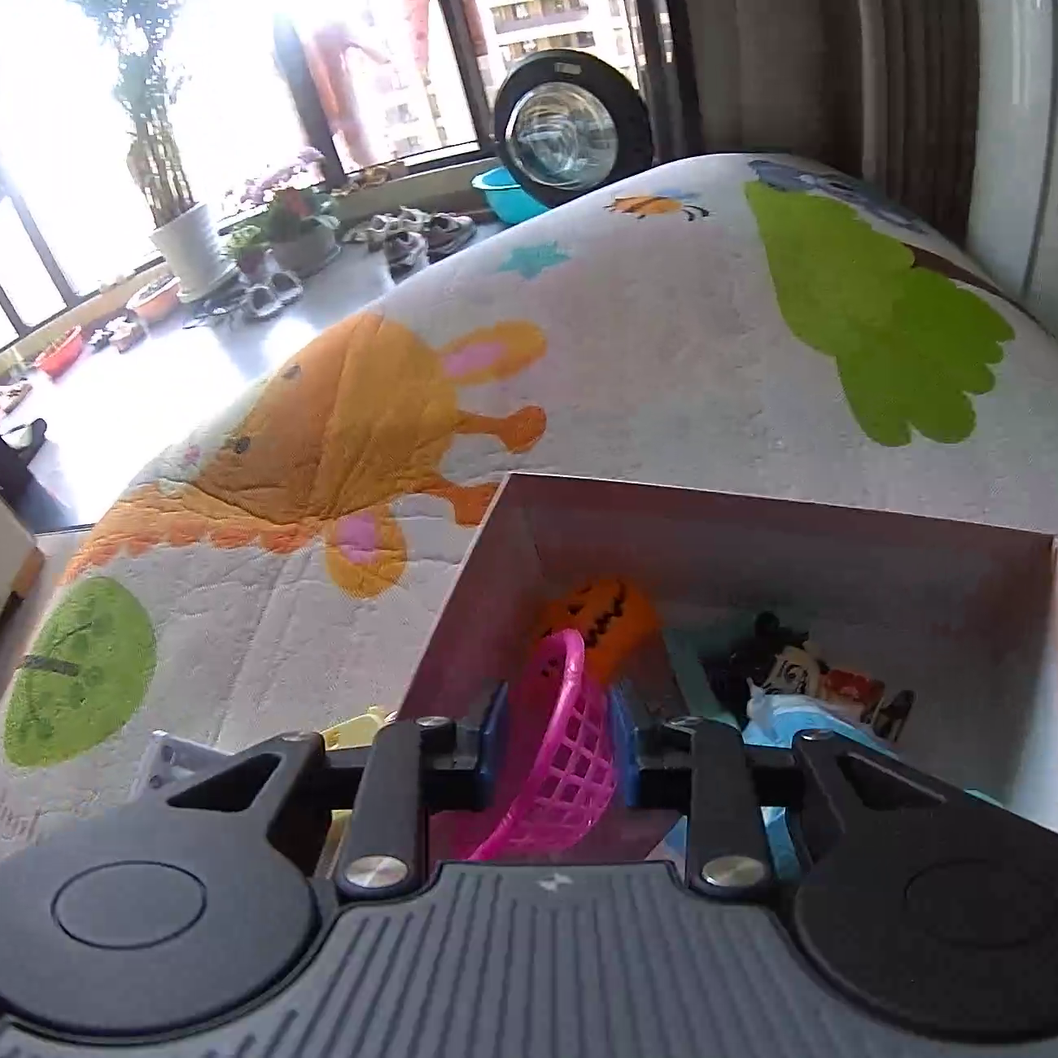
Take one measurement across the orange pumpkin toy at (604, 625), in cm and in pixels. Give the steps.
Actual size ~ 3.2 cm
Opposite edges: (570, 593), (633, 654)
Apparent size = sqrt((633 - 570)**2 + (654 - 593)**2) = 88 px
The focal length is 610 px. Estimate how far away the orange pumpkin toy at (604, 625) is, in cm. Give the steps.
Distance = focal length * actual size / apparent size = 610 * 3.2 / 88 = 22.2 cm
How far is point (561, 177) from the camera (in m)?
1.442
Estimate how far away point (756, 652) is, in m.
0.189
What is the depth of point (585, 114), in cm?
126.1
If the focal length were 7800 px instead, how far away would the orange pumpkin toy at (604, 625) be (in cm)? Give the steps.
Distance = focal length * actual size / apparent size = 7800 * 3.2 / 88 = 283.6 cm
